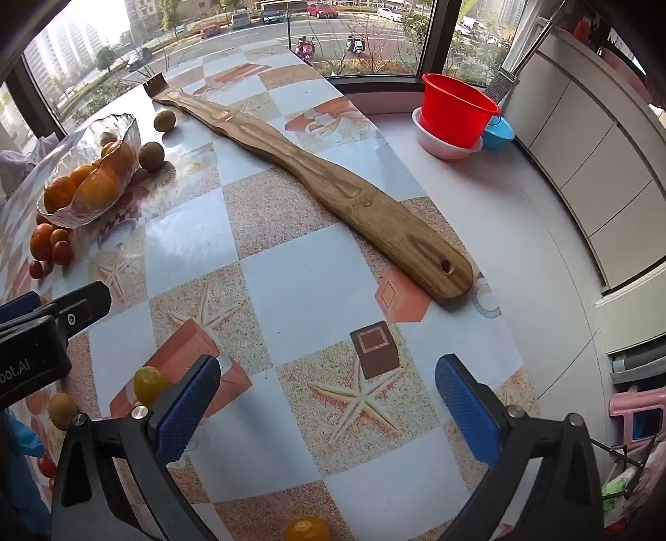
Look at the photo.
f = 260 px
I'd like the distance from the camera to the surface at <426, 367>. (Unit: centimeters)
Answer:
It's 10.7 cm away.
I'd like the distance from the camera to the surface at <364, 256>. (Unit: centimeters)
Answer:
It's 13.1 cm away.
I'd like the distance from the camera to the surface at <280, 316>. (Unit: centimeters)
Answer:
It's 11.9 cm away.
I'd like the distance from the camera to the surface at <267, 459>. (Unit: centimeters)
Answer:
It's 9.2 cm away.
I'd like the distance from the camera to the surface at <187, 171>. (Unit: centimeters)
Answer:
It's 16.8 cm away.
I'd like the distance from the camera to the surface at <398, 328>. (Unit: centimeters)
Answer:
It's 11.5 cm away.
